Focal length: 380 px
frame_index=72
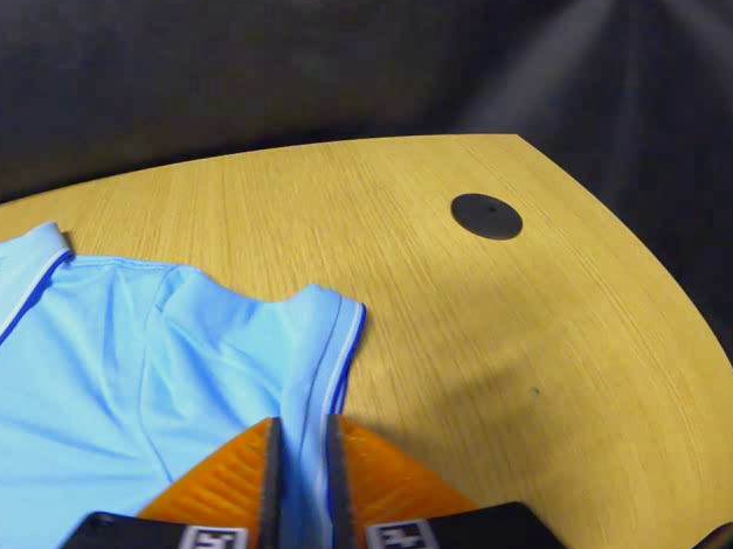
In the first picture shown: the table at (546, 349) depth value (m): 0.193
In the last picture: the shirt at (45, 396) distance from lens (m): 0.131
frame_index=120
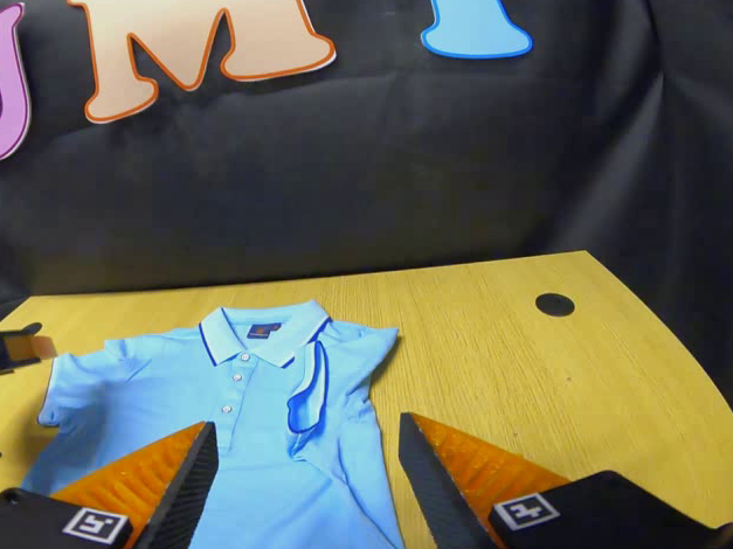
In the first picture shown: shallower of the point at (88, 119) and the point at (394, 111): point at (88, 119)
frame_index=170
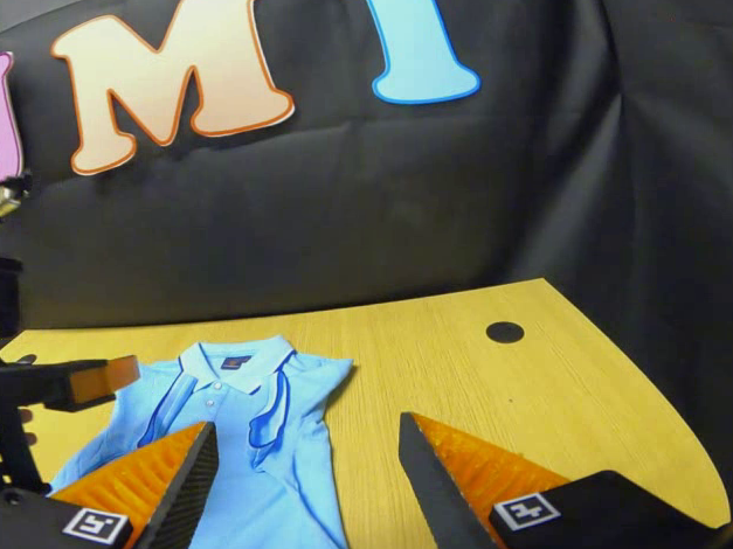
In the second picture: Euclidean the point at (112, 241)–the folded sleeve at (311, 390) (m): 0.429
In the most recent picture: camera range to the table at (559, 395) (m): 0.386
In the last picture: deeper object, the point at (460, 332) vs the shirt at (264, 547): point at (460, 332)
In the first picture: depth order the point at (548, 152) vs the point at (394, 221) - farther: point at (548, 152)
